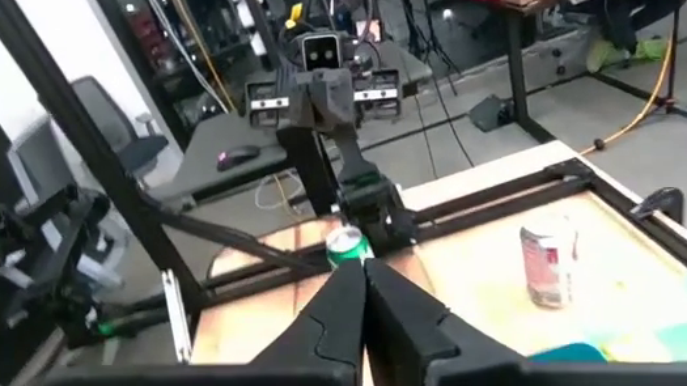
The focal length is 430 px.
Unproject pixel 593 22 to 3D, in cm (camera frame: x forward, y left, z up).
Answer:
(305.2, -174.9, 119.1)

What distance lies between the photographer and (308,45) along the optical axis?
0.50 meters

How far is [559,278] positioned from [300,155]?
2.510 feet

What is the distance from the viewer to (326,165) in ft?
3.90

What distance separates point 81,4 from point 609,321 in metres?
3.61

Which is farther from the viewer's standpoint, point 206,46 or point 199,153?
point 206,46

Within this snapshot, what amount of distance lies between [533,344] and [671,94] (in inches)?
101.34

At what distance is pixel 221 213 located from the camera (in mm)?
3003

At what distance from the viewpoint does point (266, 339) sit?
675 millimetres

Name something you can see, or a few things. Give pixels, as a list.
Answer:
- teal bin [569,353]

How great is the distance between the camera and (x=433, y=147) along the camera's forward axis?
281.4cm

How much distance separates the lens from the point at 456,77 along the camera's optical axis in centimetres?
372.3

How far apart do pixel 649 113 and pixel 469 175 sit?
2.12 m

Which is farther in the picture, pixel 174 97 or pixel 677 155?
pixel 174 97

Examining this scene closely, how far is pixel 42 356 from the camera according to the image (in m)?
2.22

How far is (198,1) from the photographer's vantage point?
336.4 centimetres

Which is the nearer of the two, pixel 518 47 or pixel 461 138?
pixel 518 47

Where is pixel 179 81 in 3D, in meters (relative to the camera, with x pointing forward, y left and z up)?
(3.623, 1.412, 0.960)
